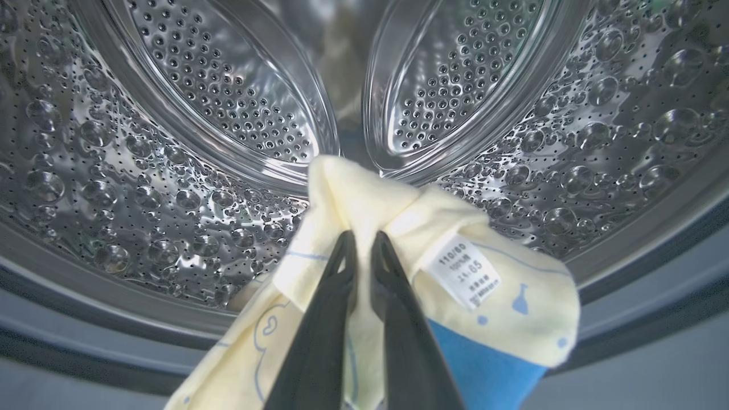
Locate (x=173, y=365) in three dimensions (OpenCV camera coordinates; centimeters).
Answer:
(-10.0, 8.9, 14.3)

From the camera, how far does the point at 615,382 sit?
0.349 feet

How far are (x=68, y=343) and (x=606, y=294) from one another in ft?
0.819

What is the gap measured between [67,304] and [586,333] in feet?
0.805

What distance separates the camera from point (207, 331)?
0.167m

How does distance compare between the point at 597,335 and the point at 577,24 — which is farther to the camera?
the point at 577,24

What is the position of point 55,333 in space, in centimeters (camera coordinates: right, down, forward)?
(-14.0, 6.2, 11.8)

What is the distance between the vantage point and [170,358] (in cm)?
14.4

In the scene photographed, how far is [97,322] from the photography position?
0.133m

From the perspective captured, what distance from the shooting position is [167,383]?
13.6 cm

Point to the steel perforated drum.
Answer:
[142, 187]

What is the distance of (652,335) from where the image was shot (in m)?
0.106

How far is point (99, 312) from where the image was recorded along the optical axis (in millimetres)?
136

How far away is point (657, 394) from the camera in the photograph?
9.4cm

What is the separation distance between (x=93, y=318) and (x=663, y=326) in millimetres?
254

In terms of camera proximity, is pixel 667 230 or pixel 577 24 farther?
pixel 577 24
